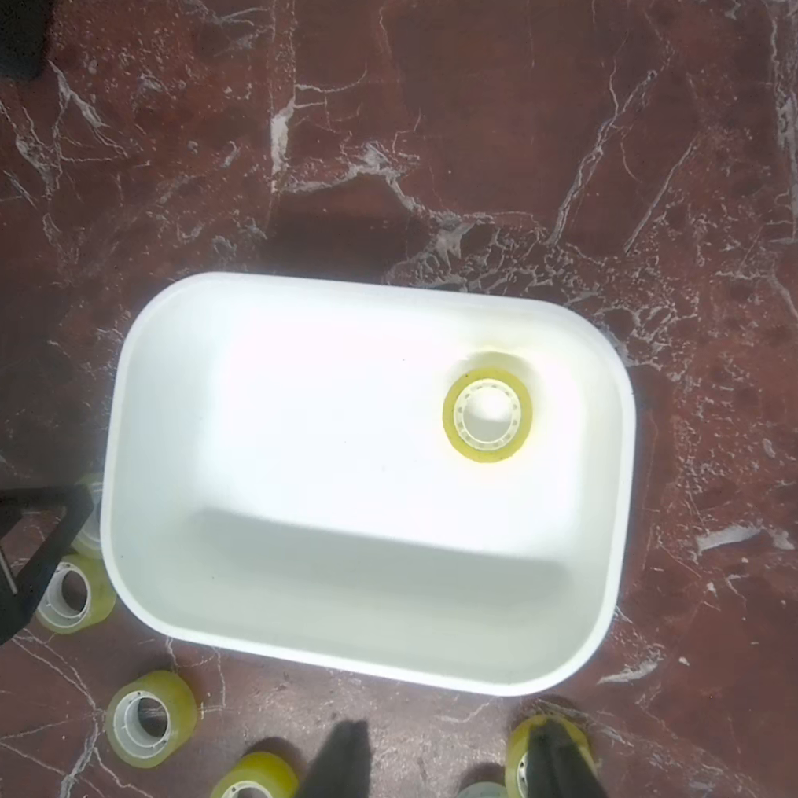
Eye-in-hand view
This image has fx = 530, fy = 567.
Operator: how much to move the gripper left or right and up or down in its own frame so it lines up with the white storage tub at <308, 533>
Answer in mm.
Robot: 82 millimetres to the left, 93 millimetres down
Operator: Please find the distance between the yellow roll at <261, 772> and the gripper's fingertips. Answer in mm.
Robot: approximately 258 millimetres
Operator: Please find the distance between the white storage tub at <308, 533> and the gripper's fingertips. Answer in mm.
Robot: approximately 228 millimetres
